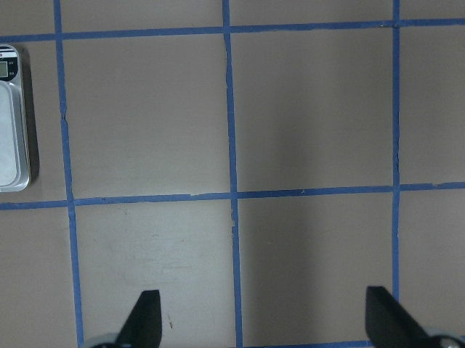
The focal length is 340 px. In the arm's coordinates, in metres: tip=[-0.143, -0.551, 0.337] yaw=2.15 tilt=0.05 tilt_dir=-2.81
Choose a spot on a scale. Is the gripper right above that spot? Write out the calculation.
Scale: pixel (15, 172)
Spot straight below the gripper: (240, 201)
Error right in the image ≈ -0.313 m
Error up in the image ≈ 0.048 m
Image right, in the arm's axes = (cos(yaw), sin(yaw)) = (cos(2.15), sin(2.15)) = (-0.547, 0.837)
Image up, in the arm's axes = (-sin(yaw), cos(yaw)) = (-0.837, -0.547)
Move = error right · image right + error up · image up = -0.313 · (-0.547, 0.837) + 0.048 · (-0.837, -0.547) = (0.131, -0.288) m
Goal = tip + move = (-0.143, -0.551) + (0.131, -0.288) = (-0.012, -0.839) m
Distance to move = √(0.131² + (-0.288)²) = 0.316 m
Lined up (within 0.02 m)? 0.316 ≥ 0.02, so no
